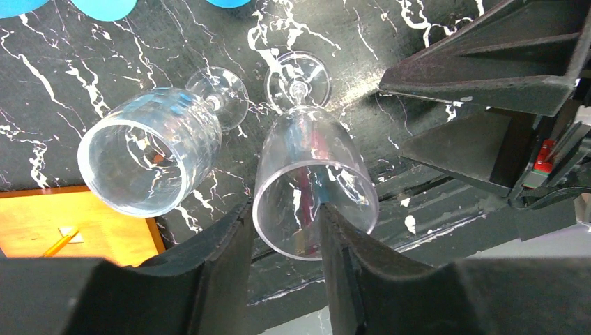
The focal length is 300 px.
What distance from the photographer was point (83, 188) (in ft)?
1.184

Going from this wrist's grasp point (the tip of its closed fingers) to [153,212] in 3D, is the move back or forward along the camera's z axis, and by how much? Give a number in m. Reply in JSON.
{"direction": "forward", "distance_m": 0.022}

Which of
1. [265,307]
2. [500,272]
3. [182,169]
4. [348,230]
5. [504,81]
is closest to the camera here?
[500,272]

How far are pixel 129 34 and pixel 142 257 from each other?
0.878 feet

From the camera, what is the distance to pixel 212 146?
19.7cm

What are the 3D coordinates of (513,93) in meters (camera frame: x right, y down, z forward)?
(0.093, -0.032, 0.123)

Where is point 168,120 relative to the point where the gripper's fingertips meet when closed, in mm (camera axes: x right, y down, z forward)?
(-64, -45, 13)

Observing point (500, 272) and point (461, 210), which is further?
point (461, 210)

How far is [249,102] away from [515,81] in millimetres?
244

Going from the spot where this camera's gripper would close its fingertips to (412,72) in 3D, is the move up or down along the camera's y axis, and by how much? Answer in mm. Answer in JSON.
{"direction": "up", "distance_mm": 69}

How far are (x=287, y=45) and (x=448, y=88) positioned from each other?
19.2 centimetres

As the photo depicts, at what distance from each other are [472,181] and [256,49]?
225 millimetres

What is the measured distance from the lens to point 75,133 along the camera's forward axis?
34.4cm

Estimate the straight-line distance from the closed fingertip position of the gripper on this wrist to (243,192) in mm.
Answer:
225

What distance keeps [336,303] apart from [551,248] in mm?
442

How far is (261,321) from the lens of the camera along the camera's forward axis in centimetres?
46.2

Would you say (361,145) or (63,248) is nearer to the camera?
(361,145)

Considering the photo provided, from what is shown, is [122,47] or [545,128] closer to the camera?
[545,128]

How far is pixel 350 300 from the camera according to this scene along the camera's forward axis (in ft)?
0.232

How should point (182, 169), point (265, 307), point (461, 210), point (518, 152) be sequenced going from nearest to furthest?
point (182, 169) → point (518, 152) → point (461, 210) → point (265, 307)

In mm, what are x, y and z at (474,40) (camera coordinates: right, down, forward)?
(91, -64, 146)

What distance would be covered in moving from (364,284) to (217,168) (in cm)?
31.3

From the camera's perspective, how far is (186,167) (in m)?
0.160

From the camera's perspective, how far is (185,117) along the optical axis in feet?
0.577

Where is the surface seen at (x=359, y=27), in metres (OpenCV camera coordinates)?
(0.066, -0.137, 0.287)

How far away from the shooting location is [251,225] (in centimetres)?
13.4

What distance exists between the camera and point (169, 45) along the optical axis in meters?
0.300
